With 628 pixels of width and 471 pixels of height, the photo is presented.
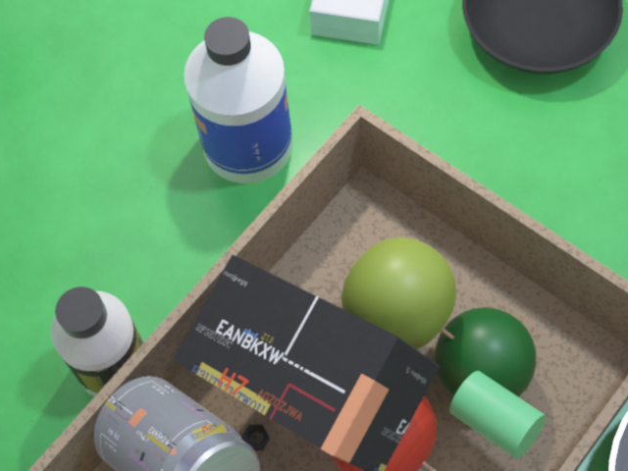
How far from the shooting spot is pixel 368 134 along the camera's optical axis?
0.835 m

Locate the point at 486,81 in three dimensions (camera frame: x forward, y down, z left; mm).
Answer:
(915, -119, -133)

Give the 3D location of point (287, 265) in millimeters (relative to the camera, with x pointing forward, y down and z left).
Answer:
(853, 22, 19)

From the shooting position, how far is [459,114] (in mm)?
903

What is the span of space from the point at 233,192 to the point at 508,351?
251mm

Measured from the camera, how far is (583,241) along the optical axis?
85.3 cm

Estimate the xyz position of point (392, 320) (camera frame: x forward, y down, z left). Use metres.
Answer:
(0.725, 0.052, -0.048)

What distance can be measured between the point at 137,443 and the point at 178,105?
1.066 ft

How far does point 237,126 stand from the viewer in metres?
0.810

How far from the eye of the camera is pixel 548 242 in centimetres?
77.6

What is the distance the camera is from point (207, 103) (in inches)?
31.42

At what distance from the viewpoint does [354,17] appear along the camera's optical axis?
0.906 metres

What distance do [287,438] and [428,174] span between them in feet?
0.672

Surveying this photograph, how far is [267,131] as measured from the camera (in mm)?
831

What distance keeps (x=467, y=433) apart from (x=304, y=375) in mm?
169

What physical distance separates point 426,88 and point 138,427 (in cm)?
37.2

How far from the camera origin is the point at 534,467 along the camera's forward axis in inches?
30.77

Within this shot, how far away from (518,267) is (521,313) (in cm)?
3.3
